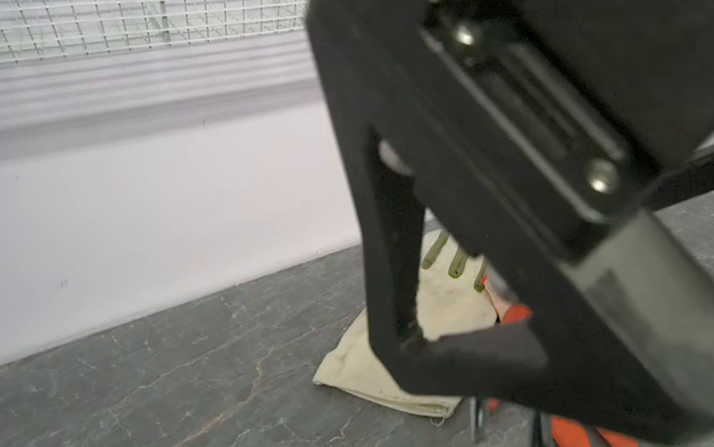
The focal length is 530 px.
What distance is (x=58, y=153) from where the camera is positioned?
57.3cm

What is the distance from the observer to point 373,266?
0.093 metres

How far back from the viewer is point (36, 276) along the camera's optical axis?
59.9cm

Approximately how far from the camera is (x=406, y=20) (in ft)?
0.177

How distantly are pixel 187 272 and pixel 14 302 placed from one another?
14.6 cm

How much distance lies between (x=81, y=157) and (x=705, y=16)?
0.609 metres

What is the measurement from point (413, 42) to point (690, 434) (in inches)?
1.83

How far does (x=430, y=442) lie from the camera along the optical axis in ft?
1.322

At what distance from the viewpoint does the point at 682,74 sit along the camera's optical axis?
47 millimetres

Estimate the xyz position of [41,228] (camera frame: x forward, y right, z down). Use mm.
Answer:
(588, -284, 3)

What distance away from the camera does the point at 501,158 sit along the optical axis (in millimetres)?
51

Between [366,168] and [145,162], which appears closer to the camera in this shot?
[366,168]

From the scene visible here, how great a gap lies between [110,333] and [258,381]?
0.608ft

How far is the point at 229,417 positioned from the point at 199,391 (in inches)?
1.85

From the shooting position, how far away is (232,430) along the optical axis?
17.97 inches

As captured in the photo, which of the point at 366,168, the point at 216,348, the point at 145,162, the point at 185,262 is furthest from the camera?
the point at 185,262

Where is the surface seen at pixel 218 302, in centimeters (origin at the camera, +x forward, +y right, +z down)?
(61.4, -13.5, 7.7)

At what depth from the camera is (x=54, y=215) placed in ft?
1.929

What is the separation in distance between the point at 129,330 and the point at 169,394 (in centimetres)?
11.8

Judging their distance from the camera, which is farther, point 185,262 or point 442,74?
point 185,262

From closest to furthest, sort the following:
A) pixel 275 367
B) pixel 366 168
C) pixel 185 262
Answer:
pixel 366 168 < pixel 275 367 < pixel 185 262

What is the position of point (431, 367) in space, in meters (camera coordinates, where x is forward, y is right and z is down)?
(0.097, 0.015, 0.025)

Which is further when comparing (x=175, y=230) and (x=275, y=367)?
(x=175, y=230)
